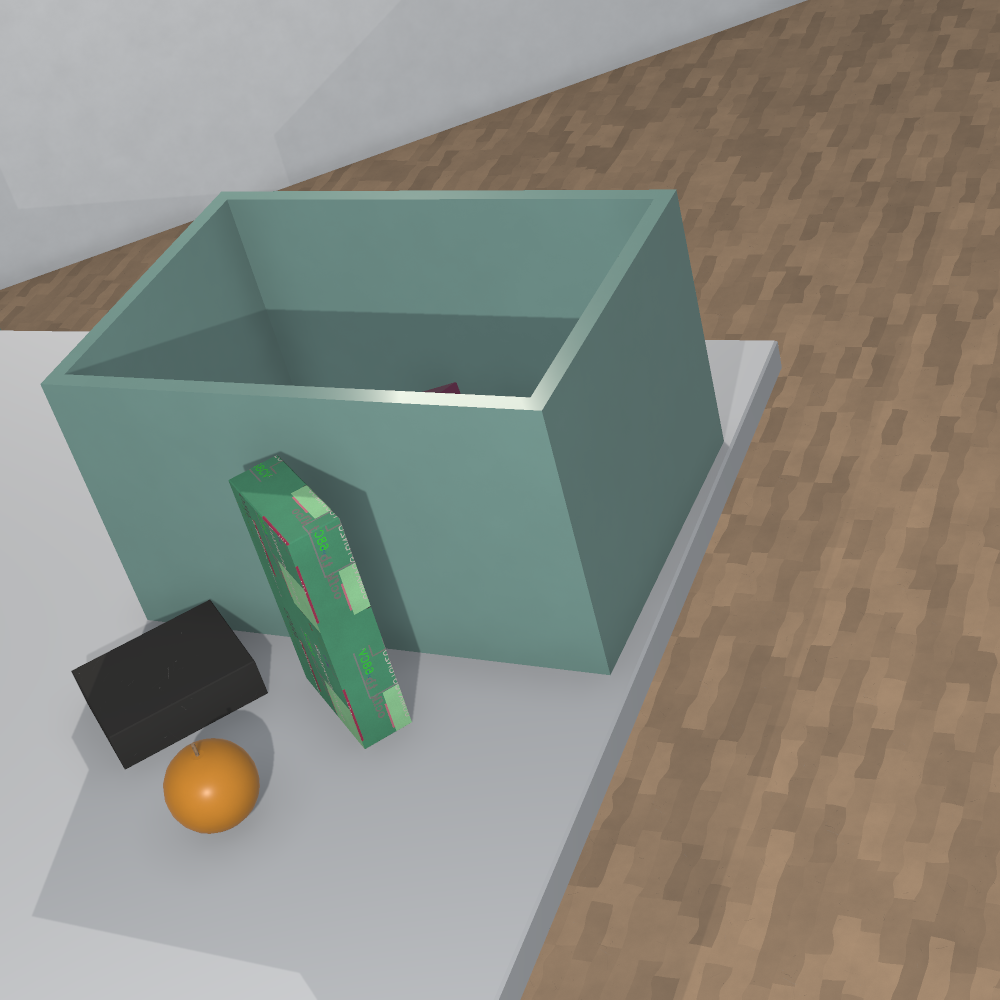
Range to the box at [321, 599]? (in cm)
115 cm
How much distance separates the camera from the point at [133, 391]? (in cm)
123 cm
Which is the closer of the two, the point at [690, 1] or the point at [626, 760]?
the point at [626, 760]
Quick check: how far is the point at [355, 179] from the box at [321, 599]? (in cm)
259 cm
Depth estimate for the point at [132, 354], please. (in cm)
133 cm
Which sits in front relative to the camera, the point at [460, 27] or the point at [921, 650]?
the point at [921, 650]
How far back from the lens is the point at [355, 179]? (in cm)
364 cm
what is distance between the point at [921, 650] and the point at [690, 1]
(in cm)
192 cm
